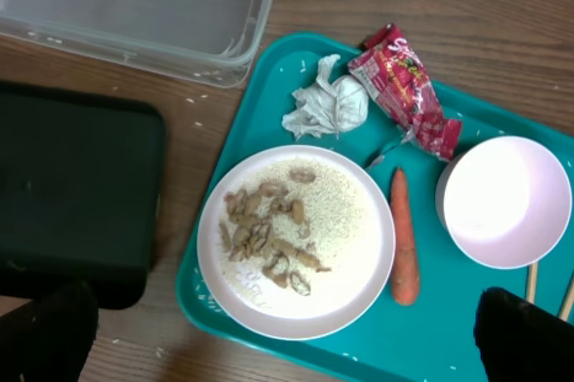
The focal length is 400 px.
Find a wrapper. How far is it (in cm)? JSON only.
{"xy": [403, 92], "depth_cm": 36.4}
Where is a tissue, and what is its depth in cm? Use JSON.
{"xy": [323, 106], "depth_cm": 36.0}
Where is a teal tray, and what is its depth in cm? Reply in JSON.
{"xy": [459, 310], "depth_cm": 40.7}
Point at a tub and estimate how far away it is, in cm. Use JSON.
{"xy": [116, 1], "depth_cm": 37.5}
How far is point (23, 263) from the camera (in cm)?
38.1
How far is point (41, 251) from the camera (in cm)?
38.1
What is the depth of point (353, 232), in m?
0.387
